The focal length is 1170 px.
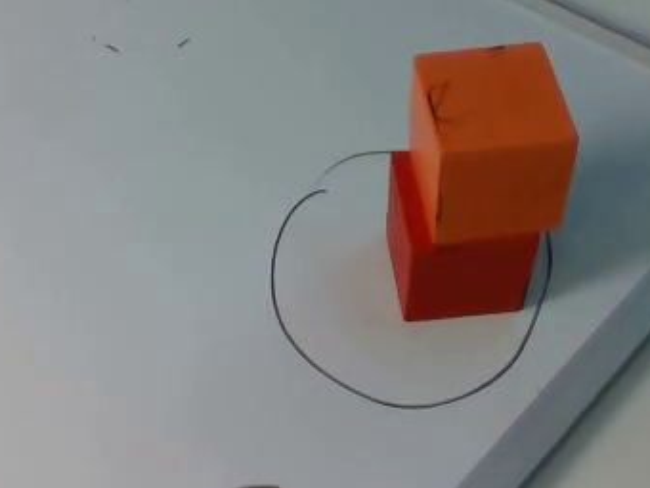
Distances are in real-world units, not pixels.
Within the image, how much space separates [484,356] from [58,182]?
0.688 feet

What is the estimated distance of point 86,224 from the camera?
0.518 meters

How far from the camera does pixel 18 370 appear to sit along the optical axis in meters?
0.470

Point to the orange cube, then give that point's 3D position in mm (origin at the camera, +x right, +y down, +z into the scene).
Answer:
[496,138], at (60, -37, 411)

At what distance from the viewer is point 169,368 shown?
0.469 m

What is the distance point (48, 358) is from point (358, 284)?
0.130m

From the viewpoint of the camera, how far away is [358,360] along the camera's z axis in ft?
1.538

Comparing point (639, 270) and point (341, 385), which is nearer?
point (341, 385)

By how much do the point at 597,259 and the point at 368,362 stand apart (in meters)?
0.113

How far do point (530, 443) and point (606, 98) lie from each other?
0.654 feet

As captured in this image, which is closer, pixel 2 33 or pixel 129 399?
pixel 129 399

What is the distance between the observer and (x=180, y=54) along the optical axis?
1.938 ft

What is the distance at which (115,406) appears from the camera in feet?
1.500

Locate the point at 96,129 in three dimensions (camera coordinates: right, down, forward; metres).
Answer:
(-0.108, -0.054, 0.557)

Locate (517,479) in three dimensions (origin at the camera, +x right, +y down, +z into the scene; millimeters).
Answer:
(71, 87, 435)

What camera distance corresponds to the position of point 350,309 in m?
0.486

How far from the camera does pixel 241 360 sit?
47.0 cm
